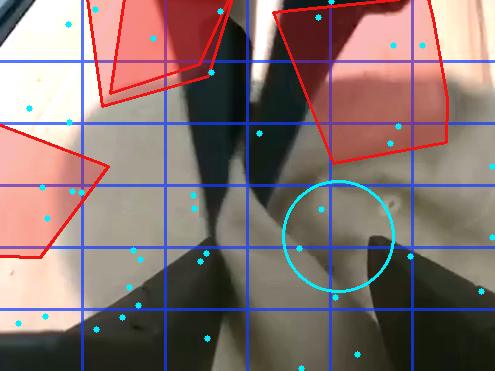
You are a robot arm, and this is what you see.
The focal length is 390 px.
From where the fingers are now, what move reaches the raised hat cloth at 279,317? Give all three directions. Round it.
For the tool tip to get to the raised hat cloth at 279,317, move it 0.01 metres to the left, 0.01 metres down and 0.02 metres back.
